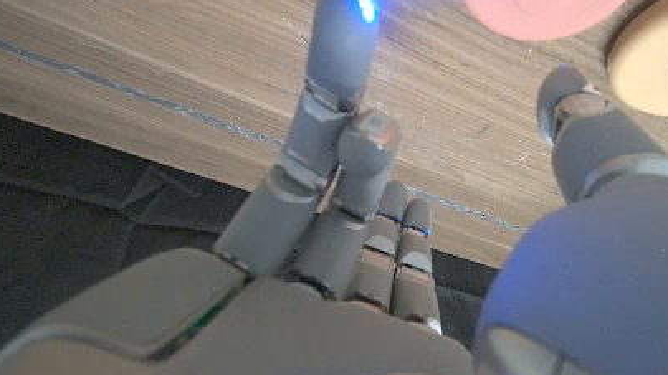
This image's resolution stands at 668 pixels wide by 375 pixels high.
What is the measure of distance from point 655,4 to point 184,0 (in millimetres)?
284

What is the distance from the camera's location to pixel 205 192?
2.306 ft

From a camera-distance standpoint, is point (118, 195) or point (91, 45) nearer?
point (91, 45)

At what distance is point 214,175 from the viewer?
662 millimetres

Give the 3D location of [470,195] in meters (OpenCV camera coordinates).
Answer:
(0.174, 0.010, 0.445)

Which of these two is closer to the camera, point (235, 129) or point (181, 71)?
point (181, 71)

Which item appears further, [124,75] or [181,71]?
[124,75]

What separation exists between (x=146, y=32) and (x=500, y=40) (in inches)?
10.79

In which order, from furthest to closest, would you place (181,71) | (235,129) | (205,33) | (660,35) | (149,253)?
(149,253) > (235,129) > (181,71) > (205,33) > (660,35)

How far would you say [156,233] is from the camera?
0.676 metres

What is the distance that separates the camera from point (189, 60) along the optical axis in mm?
350

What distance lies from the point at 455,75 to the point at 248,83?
19.0cm

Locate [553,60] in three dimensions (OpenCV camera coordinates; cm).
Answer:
(14.0, -7.5, 21.9)

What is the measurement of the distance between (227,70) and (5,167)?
1.706 ft

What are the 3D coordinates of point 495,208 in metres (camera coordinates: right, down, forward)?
(0.217, 0.027, 0.463)

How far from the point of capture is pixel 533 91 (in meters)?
0.250

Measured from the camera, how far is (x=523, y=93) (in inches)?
10.03

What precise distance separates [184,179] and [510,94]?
589 mm

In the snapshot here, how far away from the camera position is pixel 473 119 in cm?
30.1

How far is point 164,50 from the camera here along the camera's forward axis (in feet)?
1.140

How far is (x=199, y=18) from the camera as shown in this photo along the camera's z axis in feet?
0.969

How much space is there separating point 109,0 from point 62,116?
346 mm

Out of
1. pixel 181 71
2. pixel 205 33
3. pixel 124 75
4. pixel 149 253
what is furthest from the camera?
pixel 149 253
